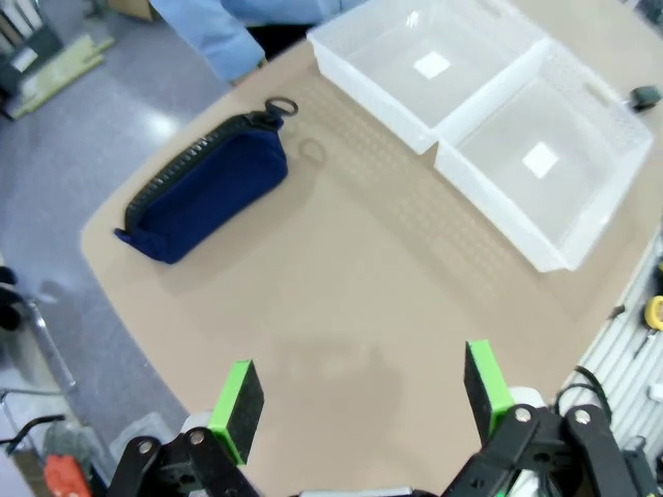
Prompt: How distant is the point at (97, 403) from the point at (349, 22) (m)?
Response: Close to 1.59 m.

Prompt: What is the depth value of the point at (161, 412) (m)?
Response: The point at (161, 412) sits about 1.26 m away.

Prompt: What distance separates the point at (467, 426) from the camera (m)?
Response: The camera is 0.38 m from the point at (467, 426).

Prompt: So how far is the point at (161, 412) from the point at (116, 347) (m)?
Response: About 0.33 m.

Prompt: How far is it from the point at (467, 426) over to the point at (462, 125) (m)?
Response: I get 0.36 m.

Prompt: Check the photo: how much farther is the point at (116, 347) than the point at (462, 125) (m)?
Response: Around 0.90 m deeper.

